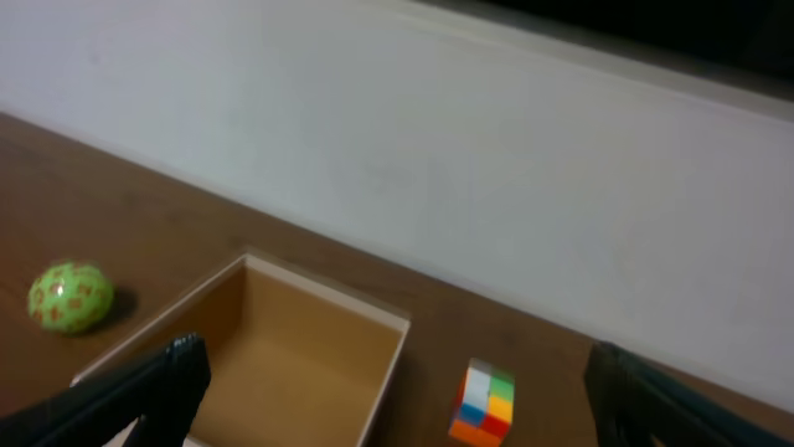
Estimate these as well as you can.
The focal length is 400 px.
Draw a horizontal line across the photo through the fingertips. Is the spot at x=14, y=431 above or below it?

The spot at x=14, y=431 appears below the fingertips in the photo.

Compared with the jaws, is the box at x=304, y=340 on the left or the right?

Confirmed: left.

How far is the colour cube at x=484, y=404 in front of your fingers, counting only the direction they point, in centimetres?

20.6 cm in the pointing direction.

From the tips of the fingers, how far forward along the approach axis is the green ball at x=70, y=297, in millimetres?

235 mm from the fingertips.

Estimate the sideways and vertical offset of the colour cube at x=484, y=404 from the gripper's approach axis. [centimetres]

The gripper should go 8.6 cm to the right and 24.7 cm down.

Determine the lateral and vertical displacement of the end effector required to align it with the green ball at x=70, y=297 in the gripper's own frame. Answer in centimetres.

In the gripper's frame, pointing the fingers straight at the green ball at x=70, y=297 calls for a shift of 30.4 cm to the left and 14.7 cm down.

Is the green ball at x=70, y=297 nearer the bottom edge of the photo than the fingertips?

Nope.

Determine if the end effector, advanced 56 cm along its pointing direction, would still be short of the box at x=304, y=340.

nope

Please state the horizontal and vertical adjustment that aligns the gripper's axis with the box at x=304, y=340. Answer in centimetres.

The alignment correction needed for the box at x=304, y=340 in the end effector's frame is 9.7 cm to the left and 22.4 cm down.

